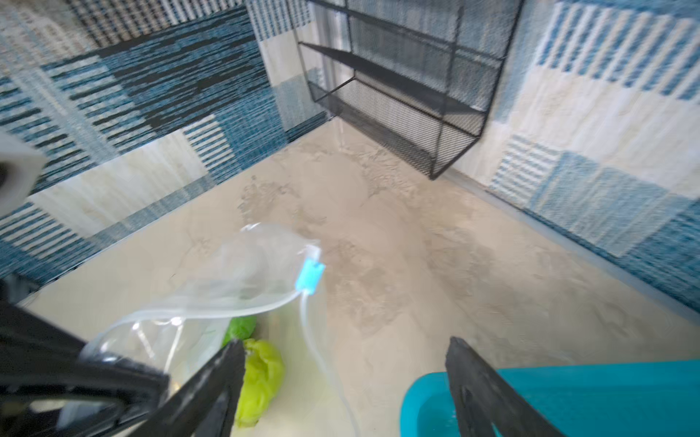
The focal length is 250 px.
Can you tell me which is farther away, the surface at (82,419) or the surface at (326,397)?
Answer: the surface at (326,397)
Depth to the surface at (307,199), please.
Answer: 47.6 cm
Say how far the surface at (612,393) is from the surface at (465,78).
Answer: 39.3 cm
